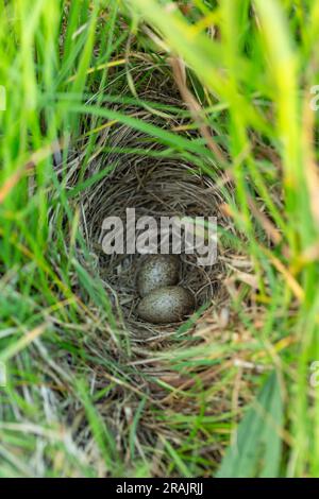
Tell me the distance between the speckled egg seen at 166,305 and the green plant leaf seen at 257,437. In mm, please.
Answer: ~93 mm
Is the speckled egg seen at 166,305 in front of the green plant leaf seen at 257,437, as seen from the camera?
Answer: no
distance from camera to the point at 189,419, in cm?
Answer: ~28.0 cm
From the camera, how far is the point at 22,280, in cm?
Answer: ~27.7 cm
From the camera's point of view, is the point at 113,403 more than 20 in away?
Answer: no
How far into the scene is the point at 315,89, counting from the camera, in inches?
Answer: ~10.3 in
